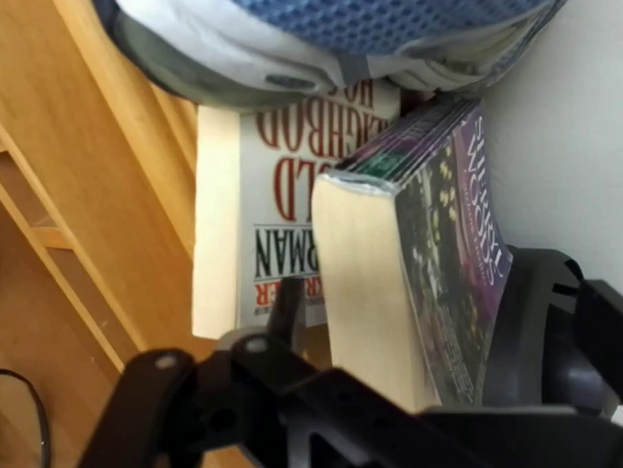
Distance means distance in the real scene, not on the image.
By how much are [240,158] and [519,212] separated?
0.996 ft

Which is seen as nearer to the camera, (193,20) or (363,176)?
(193,20)

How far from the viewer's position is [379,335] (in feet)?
0.522

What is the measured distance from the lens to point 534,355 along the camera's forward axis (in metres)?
0.296

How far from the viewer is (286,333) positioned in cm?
12.6

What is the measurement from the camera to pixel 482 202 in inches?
9.60

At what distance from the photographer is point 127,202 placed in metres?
0.199

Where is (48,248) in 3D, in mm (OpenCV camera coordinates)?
(-194, 11, 386)

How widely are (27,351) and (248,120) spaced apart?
482mm

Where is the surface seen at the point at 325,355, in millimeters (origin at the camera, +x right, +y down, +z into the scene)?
(6, 53, 217)

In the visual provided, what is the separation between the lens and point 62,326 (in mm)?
556

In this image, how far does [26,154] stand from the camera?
0.589ft

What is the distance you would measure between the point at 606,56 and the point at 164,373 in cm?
32.9

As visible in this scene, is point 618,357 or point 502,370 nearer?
point 618,357

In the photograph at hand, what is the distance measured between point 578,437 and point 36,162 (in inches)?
7.15

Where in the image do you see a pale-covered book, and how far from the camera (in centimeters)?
(276,187), 16.8 centimeters

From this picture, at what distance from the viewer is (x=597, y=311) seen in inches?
5.53
